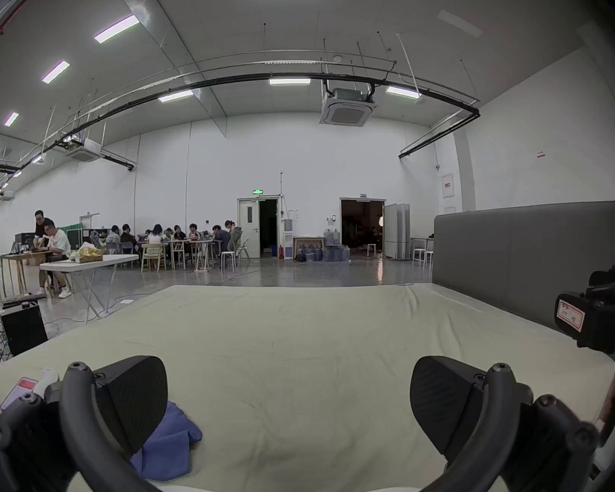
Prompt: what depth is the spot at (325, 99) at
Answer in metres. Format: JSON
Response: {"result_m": 3.6}

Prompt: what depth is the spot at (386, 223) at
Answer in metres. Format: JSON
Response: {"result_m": 7.2}

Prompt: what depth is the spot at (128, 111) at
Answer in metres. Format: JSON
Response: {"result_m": 4.7}

